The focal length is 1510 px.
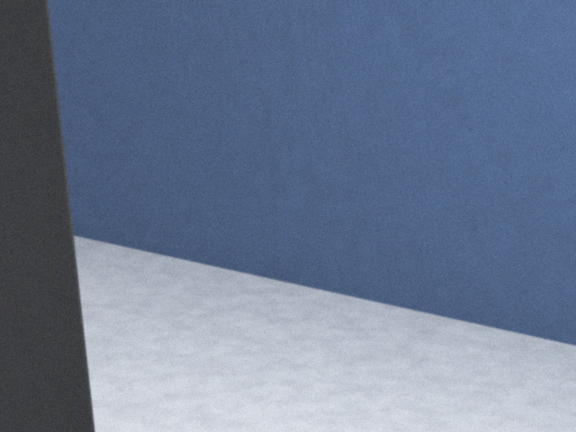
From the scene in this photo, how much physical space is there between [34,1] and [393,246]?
13.105ft

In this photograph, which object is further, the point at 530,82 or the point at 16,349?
the point at 530,82

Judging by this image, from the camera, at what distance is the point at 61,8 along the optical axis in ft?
17.062

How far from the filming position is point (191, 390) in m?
3.878

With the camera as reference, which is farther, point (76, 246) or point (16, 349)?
point (76, 246)

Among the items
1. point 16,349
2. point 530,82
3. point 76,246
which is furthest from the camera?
point 76,246

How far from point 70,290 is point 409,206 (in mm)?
3919

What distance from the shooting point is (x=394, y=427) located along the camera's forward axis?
3631 mm

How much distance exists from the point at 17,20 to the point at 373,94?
3944 millimetres

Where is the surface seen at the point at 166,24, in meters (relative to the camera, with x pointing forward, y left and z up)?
(4.922, 0.398, 0.624)

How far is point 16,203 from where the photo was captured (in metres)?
0.560

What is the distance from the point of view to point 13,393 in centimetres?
56.4

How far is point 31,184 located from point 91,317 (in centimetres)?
394.6

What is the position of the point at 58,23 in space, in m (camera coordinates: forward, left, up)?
(5.226, 0.796, 0.666)

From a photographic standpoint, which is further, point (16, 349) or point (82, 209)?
point (82, 209)

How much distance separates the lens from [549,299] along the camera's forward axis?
4244mm

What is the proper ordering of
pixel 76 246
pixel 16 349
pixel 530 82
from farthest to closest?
pixel 76 246 > pixel 530 82 > pixel 16 349

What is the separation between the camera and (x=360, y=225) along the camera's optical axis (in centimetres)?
459.8

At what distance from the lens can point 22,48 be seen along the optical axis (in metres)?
0.560

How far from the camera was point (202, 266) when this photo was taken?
499.5cm

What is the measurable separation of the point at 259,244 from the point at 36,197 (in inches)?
169.09

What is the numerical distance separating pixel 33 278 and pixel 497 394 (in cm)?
337.2

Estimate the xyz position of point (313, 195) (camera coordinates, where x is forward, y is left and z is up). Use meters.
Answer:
(4.686, -0.080, 0.063)
